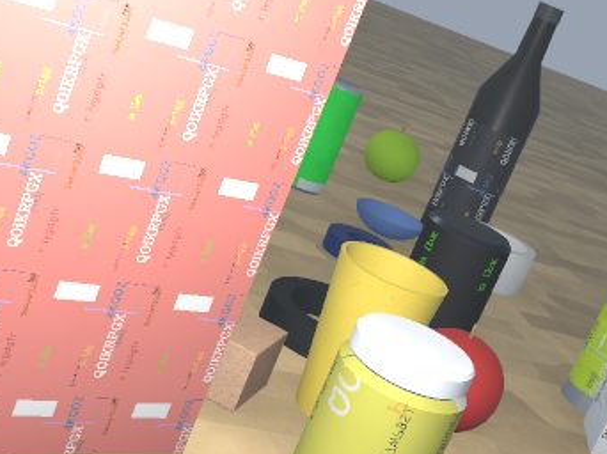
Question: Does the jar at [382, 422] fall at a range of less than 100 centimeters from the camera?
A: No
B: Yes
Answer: B

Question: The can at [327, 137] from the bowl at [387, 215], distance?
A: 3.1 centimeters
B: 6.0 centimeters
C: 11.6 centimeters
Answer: C

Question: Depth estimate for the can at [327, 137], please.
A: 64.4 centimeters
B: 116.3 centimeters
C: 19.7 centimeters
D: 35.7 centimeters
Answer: B

